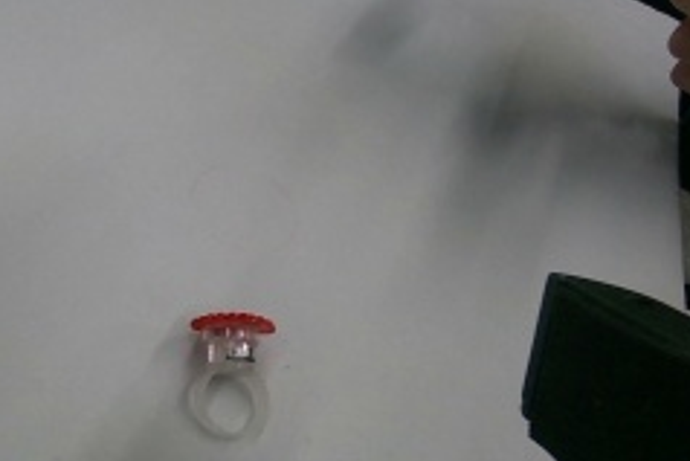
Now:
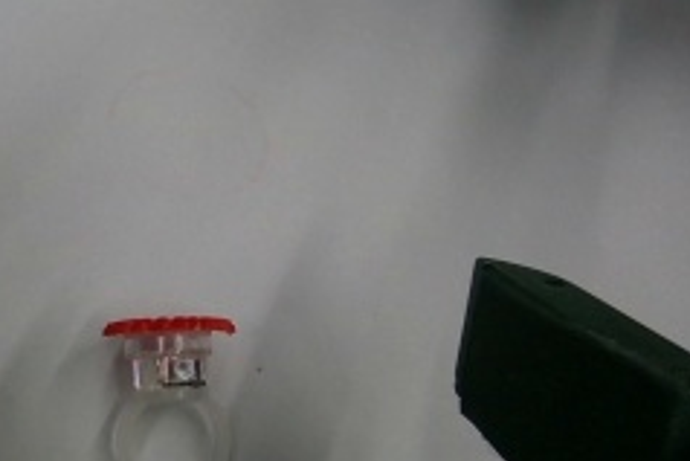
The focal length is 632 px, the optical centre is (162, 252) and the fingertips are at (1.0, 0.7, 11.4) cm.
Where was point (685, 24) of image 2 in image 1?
[614, 161]
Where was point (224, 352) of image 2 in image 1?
[267, 346]
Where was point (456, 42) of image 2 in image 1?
[437, 159]
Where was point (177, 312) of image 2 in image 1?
[241, 310]
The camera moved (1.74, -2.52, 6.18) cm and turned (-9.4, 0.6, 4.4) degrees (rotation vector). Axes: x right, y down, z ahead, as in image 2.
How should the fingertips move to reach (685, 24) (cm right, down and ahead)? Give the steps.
Match in image 1: (614, 161)
Lens distortion: small
With the camera's turn undone = (614, 161) rotated by (9.4, -0.6, -4.4) degrees = (611, 17)
Shift in x = 611 − 685 = -74 px
Pixels from centre = 611 − 162 = 449 px
Depth = (focal length × move right − pixels from centre × move ahead) ÷ shift = (632 × 1.74 − 449 × 6.18) ÷ (-74) = (1099.68 − 2774.82) ÷ (-74) = -1675.14 ÷ (-74) = 22.6 cm
Right of the camera ≈ 18.9 cm
Down from the camera ≈ -8.3 cm
Offset = (right, down, depth) − fingertips = (18.9, -8.3, 22.6) − (1.0, 0.7, 11.4) = (17.9, -9.0, 11.2) cm
Between the fingers? no
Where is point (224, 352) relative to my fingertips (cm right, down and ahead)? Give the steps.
Match in image 1: (267, 346)
Lens distortion: small
With the camera's turn undone = (267, 346) rotated by (9.4, -0.6, -4.4) degrees = (262, 234)
Shift in y = 234 − 352 = -118 px
Pixels from centre = 234 − 252 = -18 px
Depth = (focal length × move down − pixels from centre × move ahead) ÷ shift = (632 × (-2.52) − (-18) × 6.18) ÷ (-118) = (-1592.64 − (-111.24)) ÷ (-118) = -1481.4 ÷ (-118) = 12.6 cm
Right of the camera = (x − centre x) × depth ÷ focal length = (224 − 162) × 12.6 ÷ 632 = 1.2 cm
Down from the camera = (y − centre y) × depth ÷ focal length = (352 − 252) × 12.6 ÷ 632 = 2.0 cm
Offset = (right, down, depth) − fingertips = (1.2, 2.0, 12.6) − (1.0, 0.7, 11.4) = (0.2, 1.3, 1.2) cm
Between the fingers? maybe
